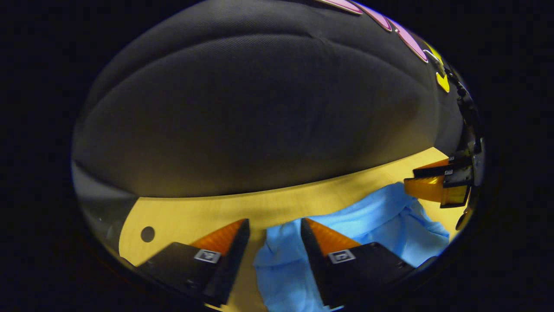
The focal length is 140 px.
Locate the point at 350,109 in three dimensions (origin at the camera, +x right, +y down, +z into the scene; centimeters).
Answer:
(7.8, -6.2, 13.1)

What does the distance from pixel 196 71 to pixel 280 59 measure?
6.9cm

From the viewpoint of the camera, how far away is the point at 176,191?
0.199m

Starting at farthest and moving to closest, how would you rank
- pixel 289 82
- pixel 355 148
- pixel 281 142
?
pixel 355 148 → pixel 281 142 → pixel 289 82

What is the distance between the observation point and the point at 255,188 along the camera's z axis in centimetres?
22.4

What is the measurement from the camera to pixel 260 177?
0.201 m

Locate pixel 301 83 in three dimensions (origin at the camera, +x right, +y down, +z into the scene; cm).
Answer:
(1.8, -7.4, 10.4)

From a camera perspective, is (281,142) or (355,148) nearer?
(281,142)

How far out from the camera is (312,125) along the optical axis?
0.463 ft

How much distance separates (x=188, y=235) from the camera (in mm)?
153

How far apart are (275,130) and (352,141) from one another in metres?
0.110

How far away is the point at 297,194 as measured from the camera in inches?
8.97

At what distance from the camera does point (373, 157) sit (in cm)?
22.0

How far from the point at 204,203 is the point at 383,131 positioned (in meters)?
0.332

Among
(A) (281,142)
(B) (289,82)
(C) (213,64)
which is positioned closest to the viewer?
(C) (213,64)

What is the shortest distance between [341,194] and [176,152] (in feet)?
0.835

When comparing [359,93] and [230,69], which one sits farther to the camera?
[359,93]

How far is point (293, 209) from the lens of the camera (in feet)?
0.659

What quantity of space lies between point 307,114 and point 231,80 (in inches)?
3.14

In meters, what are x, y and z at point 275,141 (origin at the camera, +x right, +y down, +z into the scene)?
(-0.005, -0.022, 0.150)

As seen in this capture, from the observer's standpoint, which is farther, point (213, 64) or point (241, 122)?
point (241, 122)

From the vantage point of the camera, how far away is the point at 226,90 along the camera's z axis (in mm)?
96

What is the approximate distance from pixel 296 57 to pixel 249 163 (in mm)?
140
